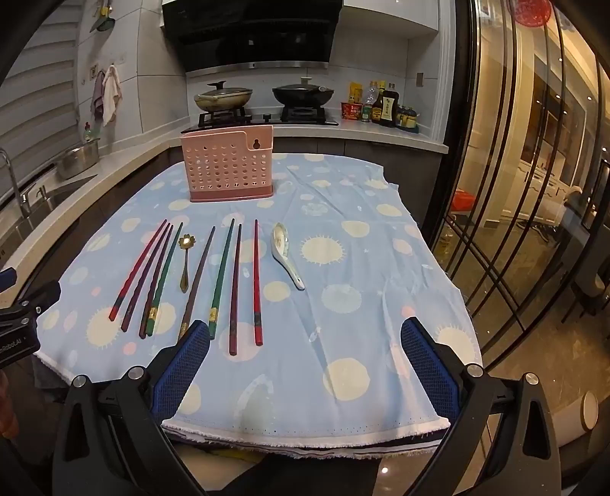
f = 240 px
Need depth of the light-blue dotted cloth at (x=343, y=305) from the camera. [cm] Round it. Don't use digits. Twenty-eight centimetres
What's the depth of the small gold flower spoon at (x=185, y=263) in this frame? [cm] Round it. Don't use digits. Thirty-two centimetres
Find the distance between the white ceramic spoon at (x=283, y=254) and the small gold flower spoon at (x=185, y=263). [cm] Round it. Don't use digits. Fifteen centimetres
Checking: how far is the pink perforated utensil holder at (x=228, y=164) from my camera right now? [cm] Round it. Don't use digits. Forty-two centimetres
